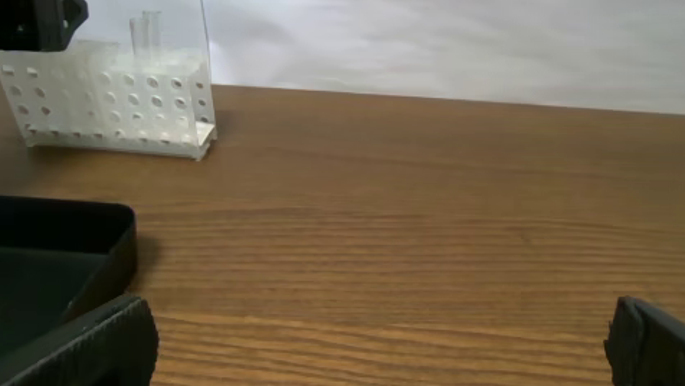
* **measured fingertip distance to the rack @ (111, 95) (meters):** 0.438
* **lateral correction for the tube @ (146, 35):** left
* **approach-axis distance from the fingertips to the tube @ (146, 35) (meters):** 0.376
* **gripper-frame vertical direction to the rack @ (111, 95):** down
